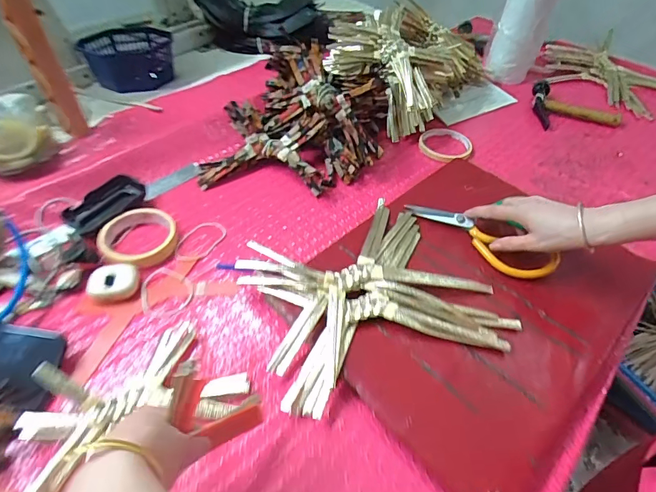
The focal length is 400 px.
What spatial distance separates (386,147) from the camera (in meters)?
0.710

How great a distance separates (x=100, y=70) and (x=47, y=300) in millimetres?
441

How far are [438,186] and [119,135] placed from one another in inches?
19.59

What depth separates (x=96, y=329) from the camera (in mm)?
453

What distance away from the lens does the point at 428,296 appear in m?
0.450

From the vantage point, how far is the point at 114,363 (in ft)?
1.382

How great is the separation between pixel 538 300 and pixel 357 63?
488 millimetres

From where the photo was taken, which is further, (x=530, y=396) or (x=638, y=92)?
(x=638, y=92)

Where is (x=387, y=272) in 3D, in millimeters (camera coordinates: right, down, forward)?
(68, 30, 460)

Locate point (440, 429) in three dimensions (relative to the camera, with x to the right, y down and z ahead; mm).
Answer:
(106, 173, 379)

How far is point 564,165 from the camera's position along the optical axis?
674 millimetres

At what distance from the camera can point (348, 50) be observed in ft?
2.244

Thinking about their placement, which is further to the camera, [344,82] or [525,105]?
[525,105]

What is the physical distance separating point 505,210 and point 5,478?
56.6cm

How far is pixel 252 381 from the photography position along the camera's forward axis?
0.411 metres

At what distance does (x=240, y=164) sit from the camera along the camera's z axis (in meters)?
0.629

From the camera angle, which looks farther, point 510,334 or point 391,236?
point 391,236

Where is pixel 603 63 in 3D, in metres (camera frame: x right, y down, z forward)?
(0.618, -0.409, 0.904)

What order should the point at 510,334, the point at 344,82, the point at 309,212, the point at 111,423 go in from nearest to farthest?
1. the point at 111,423
2. the point at 510,334
3. the point at 309,212
4. the point at 344,82

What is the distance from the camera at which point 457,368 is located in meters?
0.409

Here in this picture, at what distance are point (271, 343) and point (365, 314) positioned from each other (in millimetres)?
109

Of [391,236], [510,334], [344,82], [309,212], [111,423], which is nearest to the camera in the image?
[111,423]

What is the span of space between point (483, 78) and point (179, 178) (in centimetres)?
66.0
